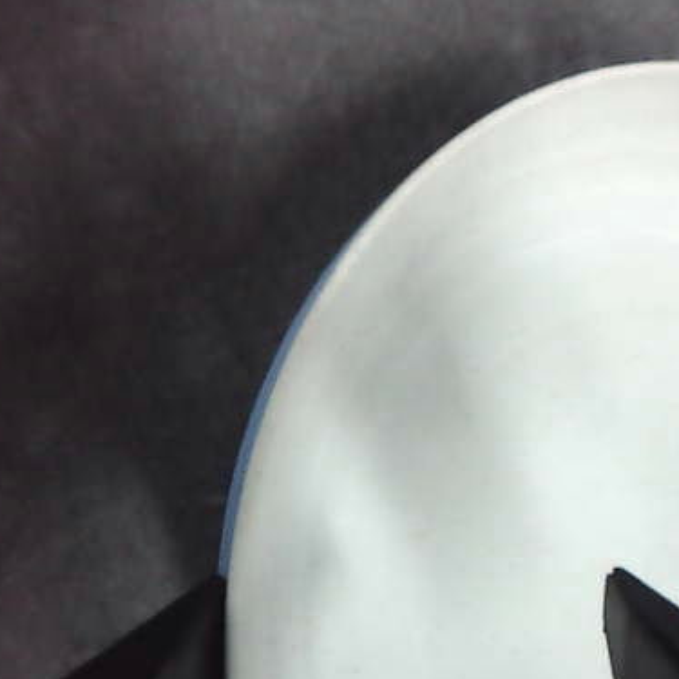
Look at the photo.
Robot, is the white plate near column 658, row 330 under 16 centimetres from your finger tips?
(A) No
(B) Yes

(B) Yes

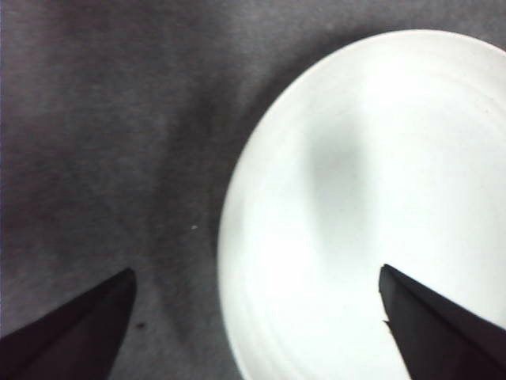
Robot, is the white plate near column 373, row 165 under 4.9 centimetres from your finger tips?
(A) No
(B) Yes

(A) No

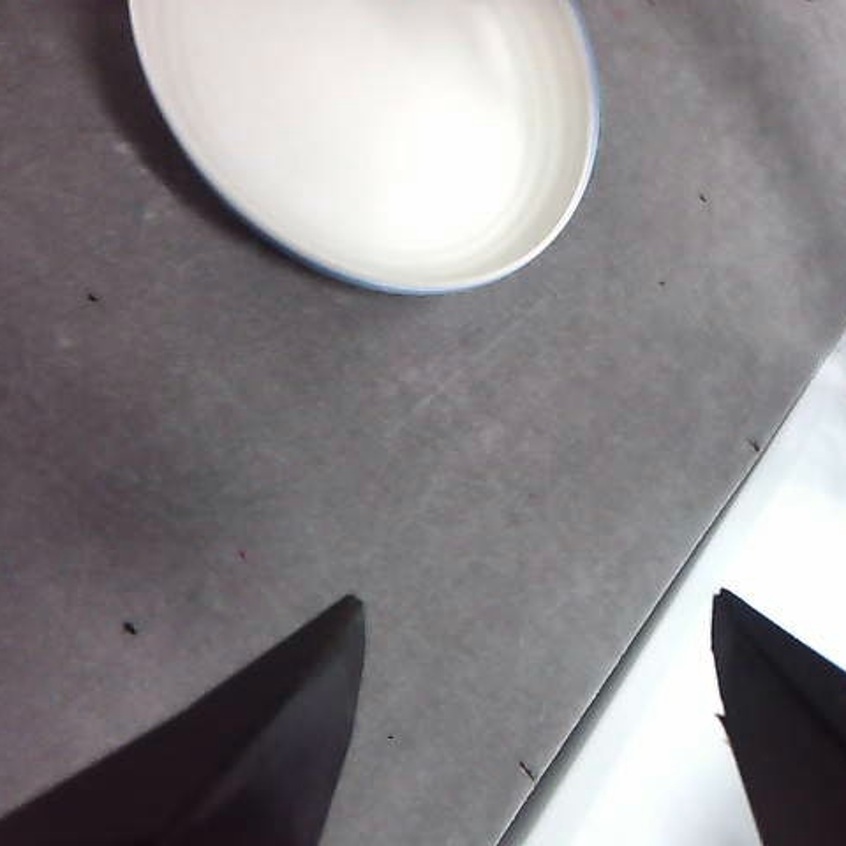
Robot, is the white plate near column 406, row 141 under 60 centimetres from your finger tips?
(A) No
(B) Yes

(B) Yes

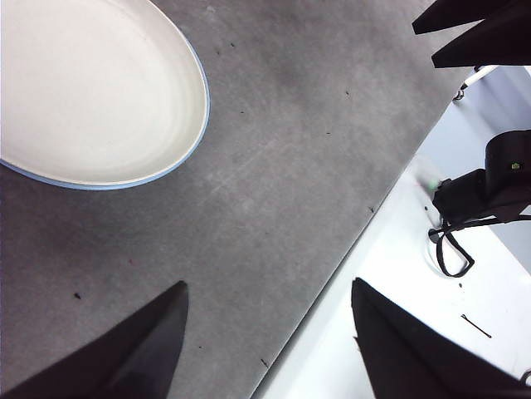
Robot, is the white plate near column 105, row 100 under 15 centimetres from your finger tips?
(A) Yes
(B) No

(B) No

